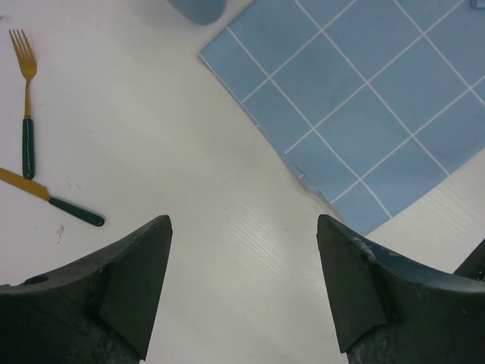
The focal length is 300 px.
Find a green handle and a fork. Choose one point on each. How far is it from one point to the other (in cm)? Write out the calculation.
Green handle: pixel (92, 218), depth ≈ 39.3 cm
Fork: pixel (27, 64), depth ≈ 39.2 cm
Difference in the image plane ≈ 22.4 cm
Depth difference = 39.3 - 39.2 = 0.1 cm
Distance = sqrt(difference in the image plane^2 + depth difference^2) = sqrt(22.4^2 + 0.1^2) = 22.4 cm
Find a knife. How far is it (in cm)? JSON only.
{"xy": [29, 186], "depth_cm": 40.4}
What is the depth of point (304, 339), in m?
0.381
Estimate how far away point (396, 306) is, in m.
0.070
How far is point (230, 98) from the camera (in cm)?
36.9
